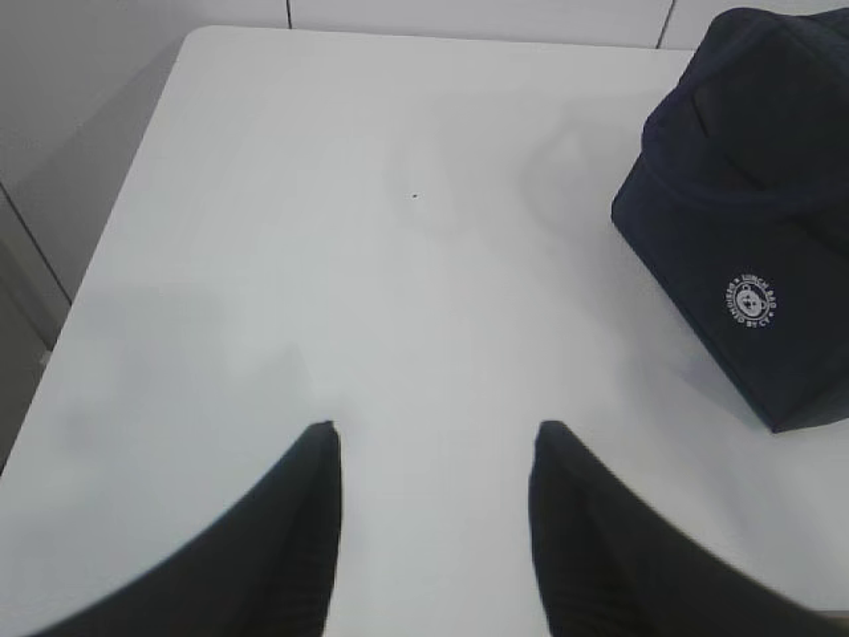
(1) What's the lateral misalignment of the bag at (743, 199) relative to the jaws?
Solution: Right: 16.3 centimeters.
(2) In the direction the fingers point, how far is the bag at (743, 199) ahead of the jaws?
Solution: 24.1 centimeters.
